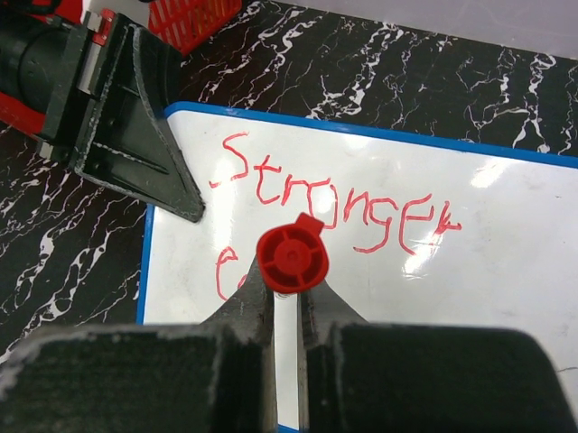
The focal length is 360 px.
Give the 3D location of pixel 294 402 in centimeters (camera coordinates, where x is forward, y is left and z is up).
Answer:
(23.7, -0.2, -12.3)

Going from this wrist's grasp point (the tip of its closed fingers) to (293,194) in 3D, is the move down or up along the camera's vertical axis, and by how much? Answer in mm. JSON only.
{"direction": "up", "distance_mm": 36}

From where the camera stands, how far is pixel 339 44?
52.4 centimetres

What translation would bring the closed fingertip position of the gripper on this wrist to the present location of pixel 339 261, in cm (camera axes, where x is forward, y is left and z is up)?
(7.3, -3.1, -0.6)

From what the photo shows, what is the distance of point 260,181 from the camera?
22.8 cm

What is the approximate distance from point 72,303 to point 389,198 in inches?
12.14

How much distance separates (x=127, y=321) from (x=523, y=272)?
1.024 ft

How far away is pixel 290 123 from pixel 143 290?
159 millimetres

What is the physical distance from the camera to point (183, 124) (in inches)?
9.18

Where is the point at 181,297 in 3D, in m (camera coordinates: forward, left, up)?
(0.250, 0.079, -0.055)

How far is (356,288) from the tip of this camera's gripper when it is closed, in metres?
0.087

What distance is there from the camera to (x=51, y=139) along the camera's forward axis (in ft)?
0.684

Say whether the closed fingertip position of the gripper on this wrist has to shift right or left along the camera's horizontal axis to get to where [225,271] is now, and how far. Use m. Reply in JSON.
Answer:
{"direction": "left", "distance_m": 0.044}

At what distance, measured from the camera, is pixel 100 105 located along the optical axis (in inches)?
8.38

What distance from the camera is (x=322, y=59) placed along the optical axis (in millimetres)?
507

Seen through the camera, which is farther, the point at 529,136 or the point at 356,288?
the point at 529,136

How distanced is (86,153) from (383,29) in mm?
486

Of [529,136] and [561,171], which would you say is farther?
[529,136]

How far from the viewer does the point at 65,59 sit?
7.97 inches

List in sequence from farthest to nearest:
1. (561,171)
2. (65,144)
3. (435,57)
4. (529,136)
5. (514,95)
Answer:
(435,57) > (514,95) > (529,136) > (65,144) > (561,171)

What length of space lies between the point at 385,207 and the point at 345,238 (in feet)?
0.100

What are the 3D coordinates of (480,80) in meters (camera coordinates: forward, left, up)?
(0.456, -0.245, 0.182)

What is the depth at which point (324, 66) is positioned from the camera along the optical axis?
49.9cm

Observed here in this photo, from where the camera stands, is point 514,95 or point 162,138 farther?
point 514,95

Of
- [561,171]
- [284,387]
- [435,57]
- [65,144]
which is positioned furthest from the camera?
[435,57]

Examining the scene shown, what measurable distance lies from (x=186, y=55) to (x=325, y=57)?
0.691 ft

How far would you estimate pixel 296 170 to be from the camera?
8.74 inches
